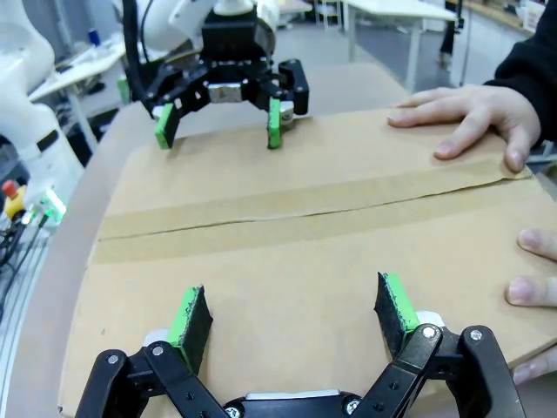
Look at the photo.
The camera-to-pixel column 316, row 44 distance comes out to 322.3 centimeters.
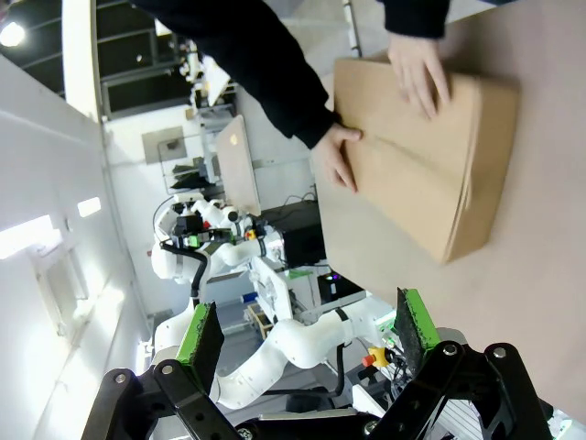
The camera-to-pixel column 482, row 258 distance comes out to 50.2 centimeters.
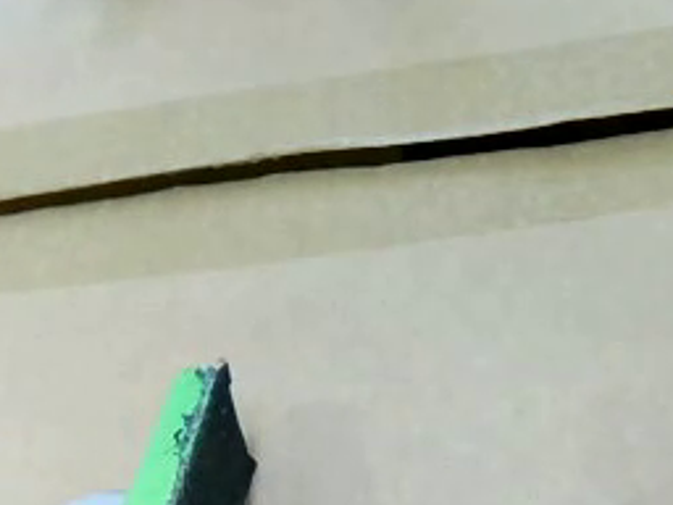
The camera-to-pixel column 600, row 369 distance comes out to 15.2 centimeters.
